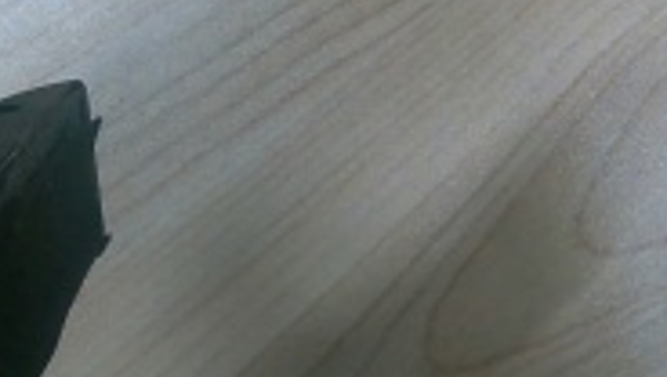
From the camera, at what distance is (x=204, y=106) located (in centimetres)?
12.5

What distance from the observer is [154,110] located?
0.125m

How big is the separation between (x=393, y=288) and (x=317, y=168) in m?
0.022

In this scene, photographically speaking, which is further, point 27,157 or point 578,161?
point 578,161

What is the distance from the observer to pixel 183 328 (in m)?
0.123

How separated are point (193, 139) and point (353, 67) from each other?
0.028 meters

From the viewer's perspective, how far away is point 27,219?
0.085 meters

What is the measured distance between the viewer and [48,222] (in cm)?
9.1

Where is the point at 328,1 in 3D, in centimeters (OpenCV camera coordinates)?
(-0.1, -3.0, 12.5)

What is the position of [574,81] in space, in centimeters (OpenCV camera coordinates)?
(3.8, -1.7, 12.3)

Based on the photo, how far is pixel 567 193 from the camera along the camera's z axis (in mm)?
122

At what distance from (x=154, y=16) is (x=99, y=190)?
31 millimetres

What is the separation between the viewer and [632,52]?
0.123 metres

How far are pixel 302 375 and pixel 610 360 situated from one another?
0.154 feet

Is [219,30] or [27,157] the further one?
[219,30]

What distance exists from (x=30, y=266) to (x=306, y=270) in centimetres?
4.7

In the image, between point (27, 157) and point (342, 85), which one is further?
point (342, 85)

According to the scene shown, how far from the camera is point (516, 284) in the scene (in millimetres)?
122

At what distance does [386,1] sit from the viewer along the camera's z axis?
0.125 metres

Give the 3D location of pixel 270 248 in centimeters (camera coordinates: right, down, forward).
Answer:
(-1.0, 0.9, 12.3)
